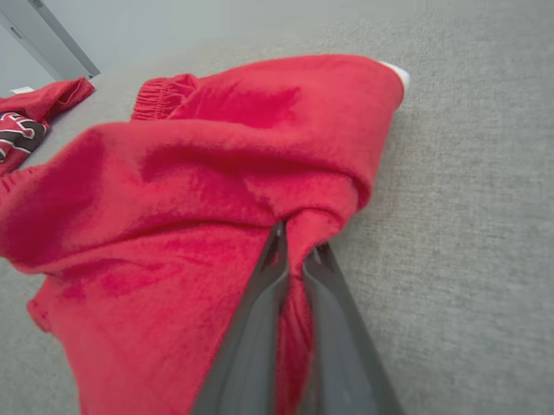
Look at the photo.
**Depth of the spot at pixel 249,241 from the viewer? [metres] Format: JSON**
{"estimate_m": 0.112}

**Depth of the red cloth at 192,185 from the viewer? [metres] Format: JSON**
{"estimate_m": 0.112}

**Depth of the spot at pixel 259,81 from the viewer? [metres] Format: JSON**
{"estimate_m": 0.116}

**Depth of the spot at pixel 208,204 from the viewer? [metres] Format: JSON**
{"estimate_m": 0.113}

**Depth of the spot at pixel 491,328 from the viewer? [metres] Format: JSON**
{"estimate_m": 0.080}

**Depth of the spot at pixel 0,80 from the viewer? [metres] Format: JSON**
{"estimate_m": 0.791}

